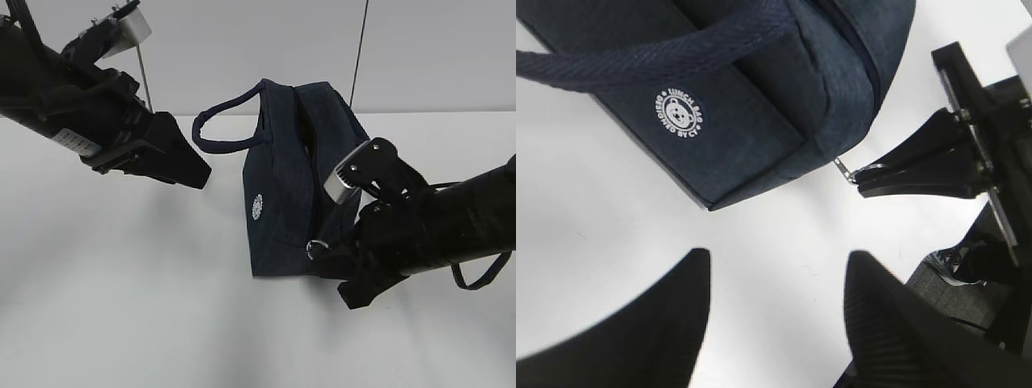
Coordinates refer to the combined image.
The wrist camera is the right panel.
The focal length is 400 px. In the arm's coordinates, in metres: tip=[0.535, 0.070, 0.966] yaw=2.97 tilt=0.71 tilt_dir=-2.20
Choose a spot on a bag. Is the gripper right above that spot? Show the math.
Bag: at (742, 121)
Where the gripper would land: (683, 284)
Gap right in the picture ≈ 0.010 m
Gap up in the picture ≈ 0.088 m
Picture right, in the arm's axes = (cos(yaw), sin(yaw)) = (cos(2.97), sin(2.97)) = (-0.985, 0.171)
Picture up, in the arm's axes = (-sin(yaw), cos(yaw)) = (-0.171, -0.985)
Move = gap right * picture right + gap up * picture up = 0.010 * (-0.985, 0.171) + 0.088 * (-0.171, -0.985) = (-0.025, -0.085) m
New position = tip + move = (0.535, 0.070) + (-0.025, -0.085) = (0.510, -0.015) m
Length of the move = sqrt((-0.025)^2 + (-0.085)^2) = 0.089 m
Lined up (within 0.02 m)? 0.089 >= 0.02, so no
